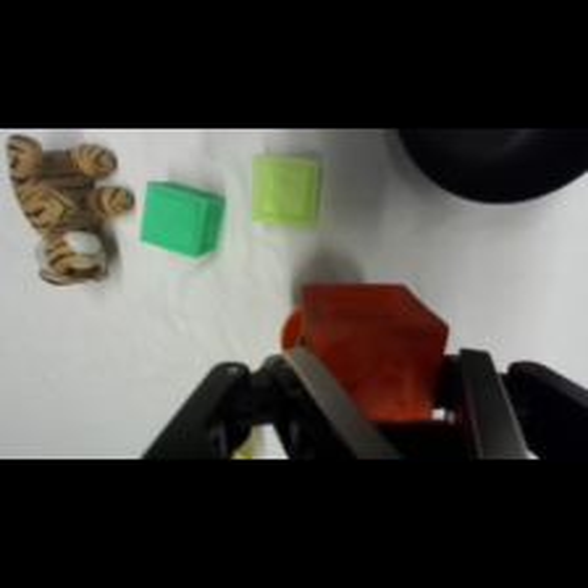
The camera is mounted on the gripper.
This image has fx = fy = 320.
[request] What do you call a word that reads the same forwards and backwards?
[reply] A palindrome
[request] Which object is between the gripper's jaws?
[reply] The red block
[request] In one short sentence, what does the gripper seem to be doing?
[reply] It seems to be picking up or moving a block.
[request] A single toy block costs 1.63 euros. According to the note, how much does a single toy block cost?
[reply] 1.63 euros
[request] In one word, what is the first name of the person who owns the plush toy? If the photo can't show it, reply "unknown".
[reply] Unknown
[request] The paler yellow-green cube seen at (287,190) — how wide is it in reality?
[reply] Approximately 2.2 inches.
